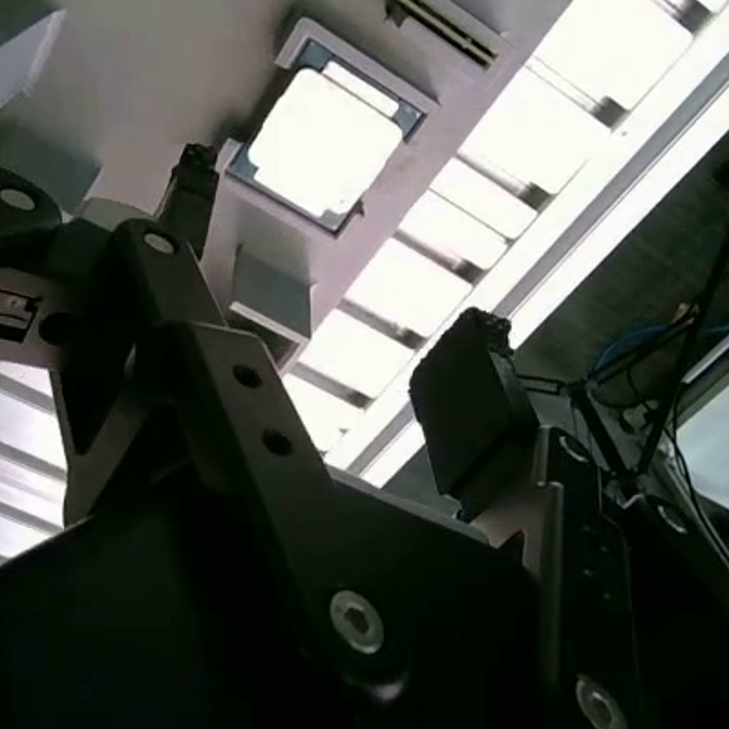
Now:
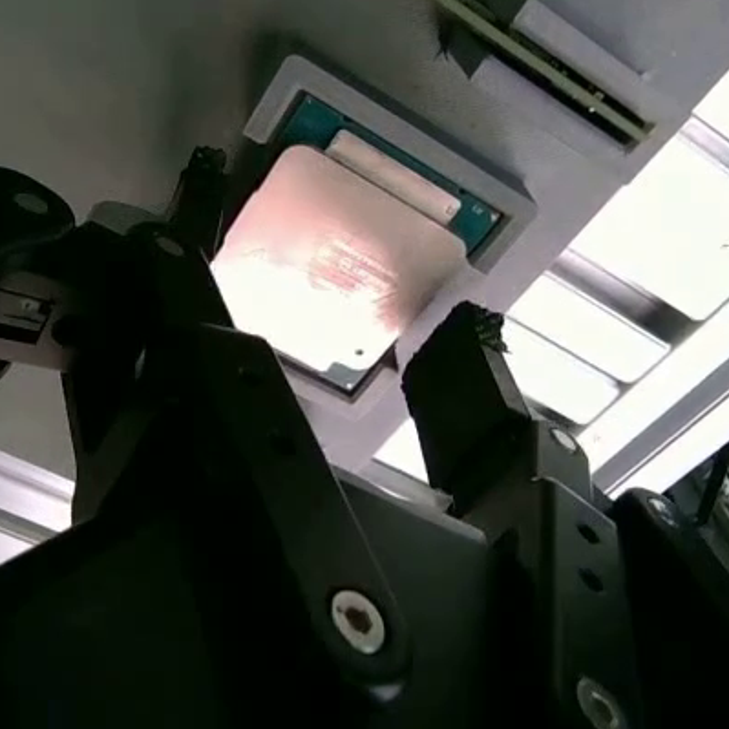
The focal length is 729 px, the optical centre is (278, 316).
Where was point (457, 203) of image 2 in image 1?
[396, 105]
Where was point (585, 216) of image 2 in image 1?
[474, 119]
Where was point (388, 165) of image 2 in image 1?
[357, 82]
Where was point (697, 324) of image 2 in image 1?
[552, 197]
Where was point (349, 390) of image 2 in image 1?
[334, 230]
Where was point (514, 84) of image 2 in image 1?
[423, 33]
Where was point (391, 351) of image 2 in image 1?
[361, 203]
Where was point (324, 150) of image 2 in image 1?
[321, 72]
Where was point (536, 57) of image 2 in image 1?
[433, 17]
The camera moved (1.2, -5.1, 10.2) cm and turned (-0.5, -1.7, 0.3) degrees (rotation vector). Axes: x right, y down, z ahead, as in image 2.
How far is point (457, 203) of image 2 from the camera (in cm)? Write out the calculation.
Match in image 1: (396, 105)
Lens distortion: small
Without the rotation = (396, 105) rotated by (0.5, 1.7, -0.3) degrees = (418, 96)
Parallax in y = 96 - 203 = -107 px
Pixels from centre = 96 - 316 = -220 px
Depth = (focal length × move down - pixels from centre × move ahead) / parallax = (729 × (-5.1) - (-220) × 10.2) / (-107) = (-3717.9 - (-2244)) / (-107) = -1473.9 / (-107) = 13.8 cm
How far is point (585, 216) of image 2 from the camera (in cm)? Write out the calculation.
Match in image 1: (474, 119)
Lens distortion: small
Without the rotation = (474, 119) rotated by (0.5, 1.7, -0.3) degrees = (497, 109)
Parallax in y = 109 - 216 = -107 px
Pixels from centre = 109 - 316 = -207 px
Depth = (focal length × move down - pixels from centre × move ahead) / parallax = (729 × (-5.1) - (-207) × 10.2) / (-107) = (-3717.9 - (-2111.4)) / (-107) = -1606.5 / (-107) = 15.0 cm
